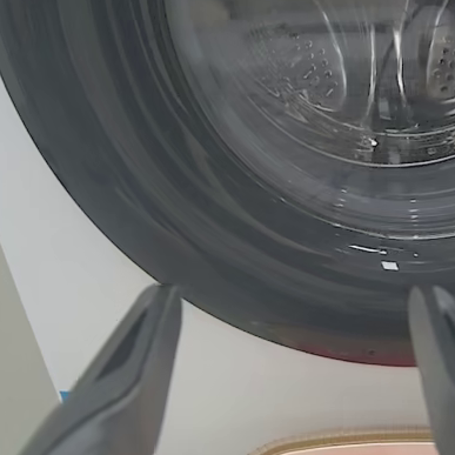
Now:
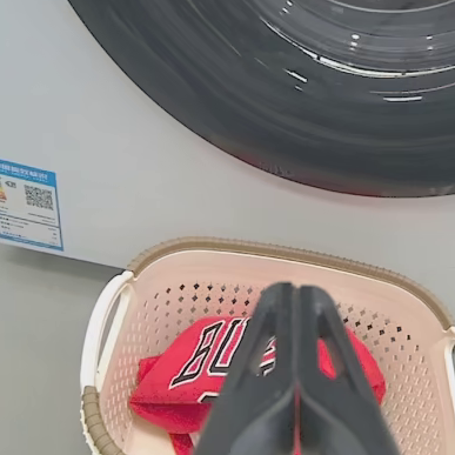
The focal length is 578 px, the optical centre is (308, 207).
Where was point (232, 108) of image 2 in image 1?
[295, 304]
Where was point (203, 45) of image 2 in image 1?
[253, 249]
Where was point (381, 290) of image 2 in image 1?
out of view
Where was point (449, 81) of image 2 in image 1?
out of view
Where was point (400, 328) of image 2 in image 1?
out of view
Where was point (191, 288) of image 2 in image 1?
out of view
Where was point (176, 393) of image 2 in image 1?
out of view
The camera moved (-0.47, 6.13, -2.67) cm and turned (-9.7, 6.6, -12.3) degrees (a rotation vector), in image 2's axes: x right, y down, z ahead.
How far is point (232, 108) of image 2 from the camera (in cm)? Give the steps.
In image 1: (295, 304)
Lens distortion: small
With the camera's turn undone = (295, 304) rotated by (9.7, -6.6, 12.3) degrees = (219, 194)
Shift in y = 194 - 108 = 86 px
Pixels from centre = 194 - 207 = -13 px
Depth = (focal length * move down - pixels from centre * move ahead) / shift = (578 * 6.13 - (-13) * (-2.67)) / 86 = (3543.14 - 34.71) / 86 = 3508.43 / 86 = 40.8 cm
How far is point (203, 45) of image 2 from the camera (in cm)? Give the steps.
In image 1: (253, 249)
Lens distortion: small
With the camera's turn undone = (253, 249) rotated by (9.7, -6.6, 12.3) degrees = (187, 131)
Shift in y = 131 - 45 = 86 px
Pixels from centre = 131 - 207 = -76 px
Depth = (focal length * move down - pixels from centre * move ahead) / shift = (578 * 6.13 - (-76) * (-2.67)) / 86 = (3543.14 - 202.92) / 86 = 3340.22 / 86 = 38.8 cm
